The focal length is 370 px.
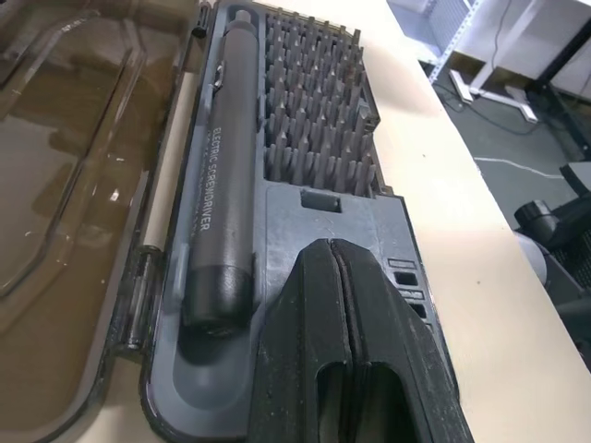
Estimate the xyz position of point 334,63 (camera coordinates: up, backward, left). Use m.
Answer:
(0.080, -0.181, -0.019)

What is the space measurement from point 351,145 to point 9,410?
0.130 metres

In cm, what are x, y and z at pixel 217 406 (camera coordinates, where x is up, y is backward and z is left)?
(-4.1, -8.1, 1.8)

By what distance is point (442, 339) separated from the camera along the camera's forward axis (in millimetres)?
101

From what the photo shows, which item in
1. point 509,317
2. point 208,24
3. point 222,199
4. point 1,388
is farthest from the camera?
point 208,24

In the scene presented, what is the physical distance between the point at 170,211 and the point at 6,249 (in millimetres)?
44

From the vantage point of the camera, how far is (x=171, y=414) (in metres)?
0.078

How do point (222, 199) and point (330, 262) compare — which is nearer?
point (330, 262)

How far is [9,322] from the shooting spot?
0.281 ft

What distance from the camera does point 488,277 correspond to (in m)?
0.152

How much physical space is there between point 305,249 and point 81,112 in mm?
103

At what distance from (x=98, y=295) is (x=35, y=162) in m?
0.053

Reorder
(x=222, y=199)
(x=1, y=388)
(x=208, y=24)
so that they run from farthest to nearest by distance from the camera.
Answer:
1. (x=208, y=24)
2. (x=222, y=199)
3. (x=1, y=388)

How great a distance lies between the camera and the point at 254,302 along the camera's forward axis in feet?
0.306

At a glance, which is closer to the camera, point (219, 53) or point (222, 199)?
point (222, 199)

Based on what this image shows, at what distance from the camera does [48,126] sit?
0.124m

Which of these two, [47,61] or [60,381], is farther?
[47,61]

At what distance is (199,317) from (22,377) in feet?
0.133

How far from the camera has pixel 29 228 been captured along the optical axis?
0.101 metres

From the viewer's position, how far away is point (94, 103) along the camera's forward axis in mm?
137

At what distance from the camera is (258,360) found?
6.2cm

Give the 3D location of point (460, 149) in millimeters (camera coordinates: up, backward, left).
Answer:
(43, -211, -96)

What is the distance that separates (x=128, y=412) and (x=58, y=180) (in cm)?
7.3
